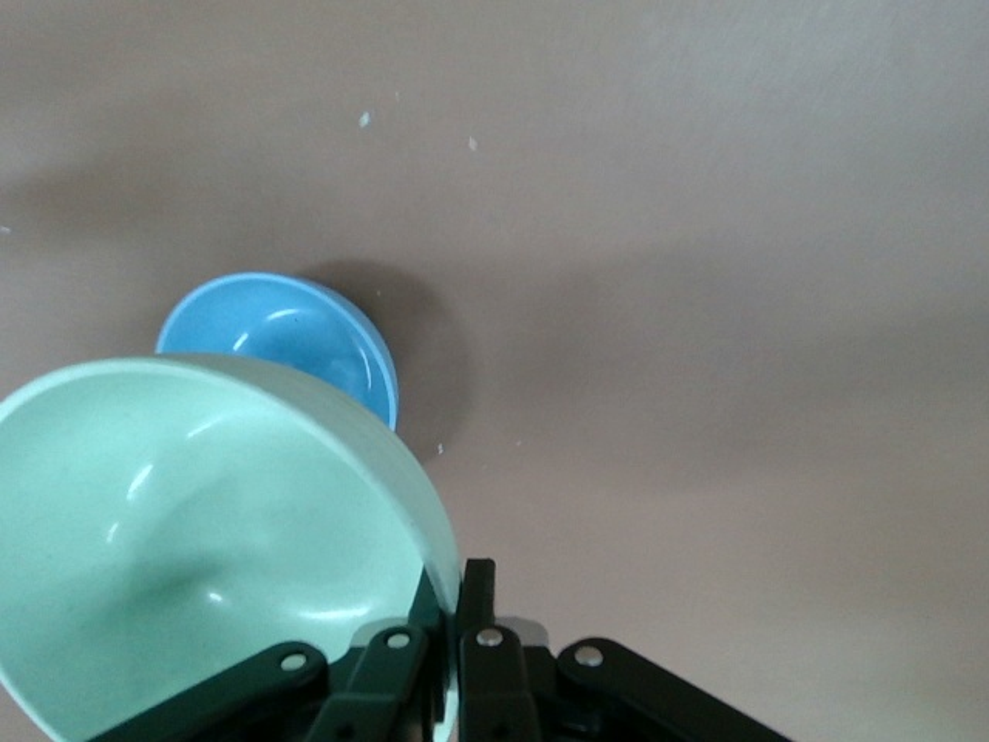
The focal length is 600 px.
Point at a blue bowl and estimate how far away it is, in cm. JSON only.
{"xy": [286, 320], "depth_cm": 32.7}
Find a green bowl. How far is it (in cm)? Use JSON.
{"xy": [210, 509], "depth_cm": 19.2}
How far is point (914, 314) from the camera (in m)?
0.308
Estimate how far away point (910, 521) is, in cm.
34.3
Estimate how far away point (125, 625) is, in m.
0.178
